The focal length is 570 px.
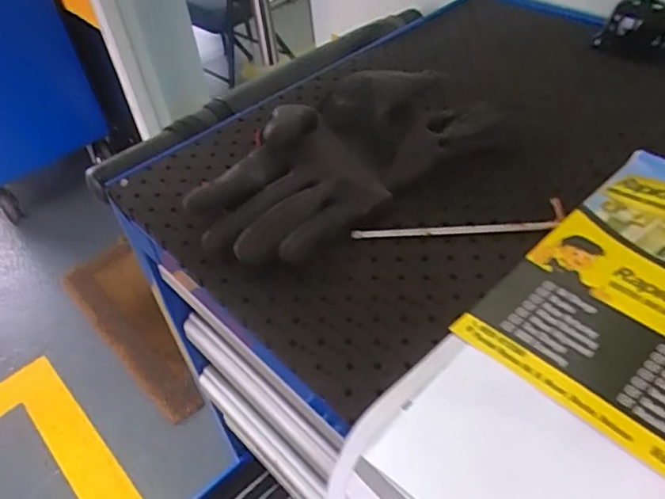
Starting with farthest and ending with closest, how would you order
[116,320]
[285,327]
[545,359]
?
1. [116,320]
2. [285,327]
3. [545,359]

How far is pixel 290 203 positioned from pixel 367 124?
87 mm

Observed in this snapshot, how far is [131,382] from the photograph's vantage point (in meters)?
1.451

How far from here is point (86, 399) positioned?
4.772ft

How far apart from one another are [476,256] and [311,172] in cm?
11.6

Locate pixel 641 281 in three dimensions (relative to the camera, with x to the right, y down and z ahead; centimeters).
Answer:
(17.4, 1.8, 31.8)

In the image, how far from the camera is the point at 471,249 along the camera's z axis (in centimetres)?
35.0

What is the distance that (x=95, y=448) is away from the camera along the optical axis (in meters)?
1.359

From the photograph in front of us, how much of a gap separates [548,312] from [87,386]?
1.425 metres

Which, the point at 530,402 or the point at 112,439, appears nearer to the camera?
the point at 530,402

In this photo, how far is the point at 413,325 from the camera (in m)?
0.310

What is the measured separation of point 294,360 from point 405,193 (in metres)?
0.142

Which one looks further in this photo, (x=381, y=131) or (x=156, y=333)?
(x=156, y=333)

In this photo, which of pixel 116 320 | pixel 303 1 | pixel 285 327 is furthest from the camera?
pixel 116 320

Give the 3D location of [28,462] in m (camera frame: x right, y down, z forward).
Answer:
(-0.720, 0.503, 1.337)

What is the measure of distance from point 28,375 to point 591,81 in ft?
5.009

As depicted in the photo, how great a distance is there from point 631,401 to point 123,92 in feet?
5.731

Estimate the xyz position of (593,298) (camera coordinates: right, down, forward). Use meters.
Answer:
(0.145, 0.027, 0.314)

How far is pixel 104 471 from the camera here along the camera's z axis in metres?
1.318

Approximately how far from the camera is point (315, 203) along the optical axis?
353 millimetres

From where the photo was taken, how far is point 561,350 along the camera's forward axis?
29.1cm

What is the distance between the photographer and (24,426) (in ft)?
4.620

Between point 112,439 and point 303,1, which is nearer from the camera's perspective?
point 303,1
